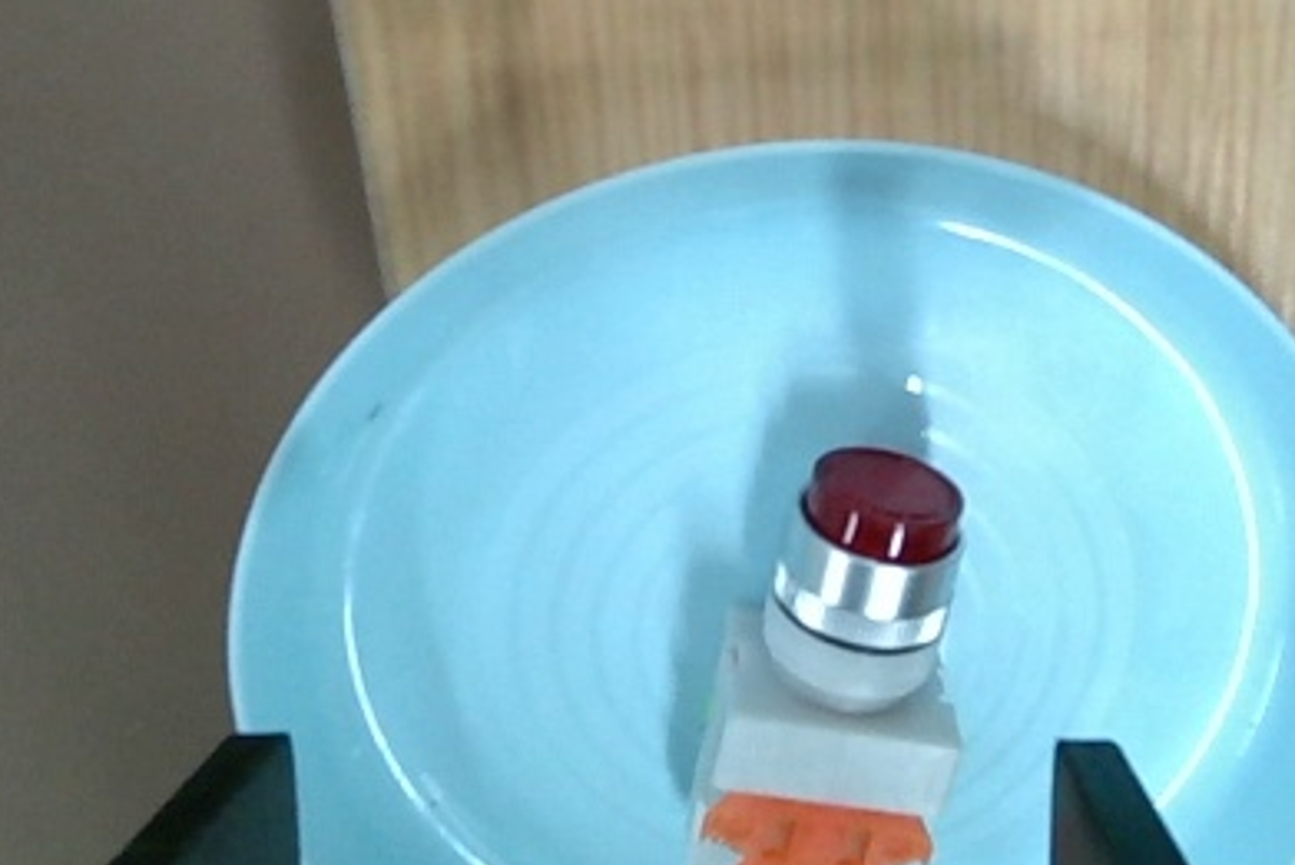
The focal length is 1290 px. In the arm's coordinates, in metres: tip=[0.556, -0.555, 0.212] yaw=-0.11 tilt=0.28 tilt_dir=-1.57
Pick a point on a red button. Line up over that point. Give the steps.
Red button: pixel (872, 502)
Going straight down, the gripper lands at: (682, 572)
Error right in the picture ≈ 0.030 m
Error up in the picture ≈ 0.024 m
Picture right, in the arm's axes = (cos(yaw), sin(yaw)) = (cos(-0.11), sin(-0.11)) = (0.994, -0.110)
Picture up, in the arm's axes = (-sin(yaw), cos(yaw)) = (0.110, 0.994)
Move = error right * picture right + error up * picture up = 0.030 * (0.994, -0.110) + 0.024 * (0.110, 0.994) = (0.032, 0.021) m
Goal = tip + move = (0.556, -0.555) + (0.032, 0.021) = (0.588, -0.534) m
Length of the move = sqrt(0.032^2 + 0.021^2) = 0.038 m
Lined up to begin with (within 0.02 m)? 0.038 >= 0.02, so no
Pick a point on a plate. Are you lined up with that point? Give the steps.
Plate: pixel (521, 508)
Going straight down, the gripper lands at: (682, 572)
Error right in the picture ≈ -0.026 m
Error up in the picture ≈ 0.013 m
Picture right, in the arm's axes = (cos(yaw), sin(yaw)) = (cos(-0.11), sin(-0.11)) = (0.994, -0.110)
Picture up, in the arm's axes = (-sin(yaw), cos(yaw)) = (0.110, 0.994)
Move = error right * picture right + error up * picture up = -0.026 * (0.994, -0.110) + 0.013 * (0.110, 0.994) = (-0.024, 0.016) m
Goal = tip + move = (0.556, -0.555) + (-0.024, 0.016) = (0.532, -0.539) m
Length of the move = sqrt((-0.024)^2 + 0.016^2) = 0.029 m
Lined up (within 0.02 m)? 0.029 >= 0.02, so no
